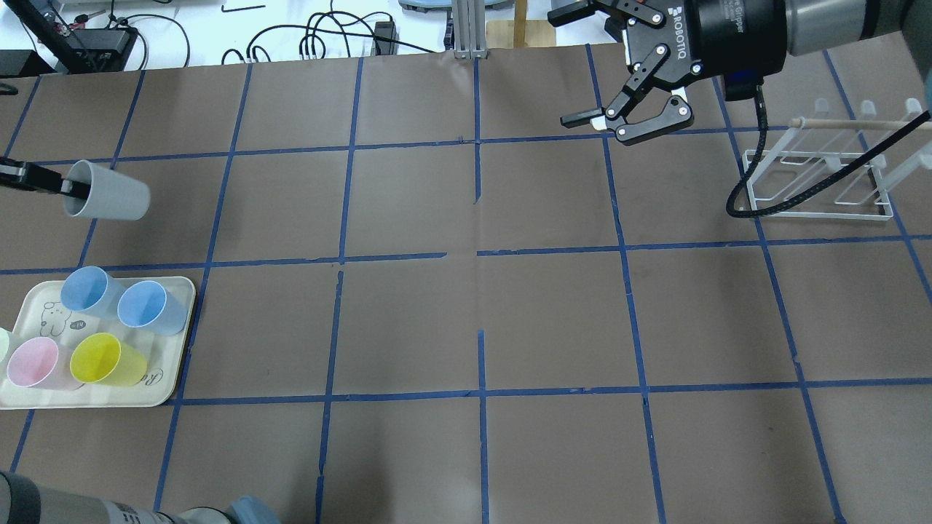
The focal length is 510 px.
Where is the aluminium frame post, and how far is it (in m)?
(469, 15), 0.969 m
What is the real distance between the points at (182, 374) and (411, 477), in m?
0.41
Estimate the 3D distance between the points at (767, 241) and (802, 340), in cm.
17.1
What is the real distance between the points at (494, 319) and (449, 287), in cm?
9.5
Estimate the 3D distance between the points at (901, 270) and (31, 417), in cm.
141.9
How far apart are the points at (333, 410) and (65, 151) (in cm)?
80.4
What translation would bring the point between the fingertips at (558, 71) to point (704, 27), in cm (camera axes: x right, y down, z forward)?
8.9, 0.1, -8.6
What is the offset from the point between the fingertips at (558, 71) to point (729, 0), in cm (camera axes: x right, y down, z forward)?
10.2, -1.4, -9.6
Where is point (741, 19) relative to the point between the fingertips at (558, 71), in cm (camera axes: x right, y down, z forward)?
11.0, 0.0, -9.6
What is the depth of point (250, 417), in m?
0.79
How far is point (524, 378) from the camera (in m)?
0.79
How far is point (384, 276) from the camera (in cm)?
87.4
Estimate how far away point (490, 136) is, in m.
0.99
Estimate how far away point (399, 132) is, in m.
1.00
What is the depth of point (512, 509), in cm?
71.4
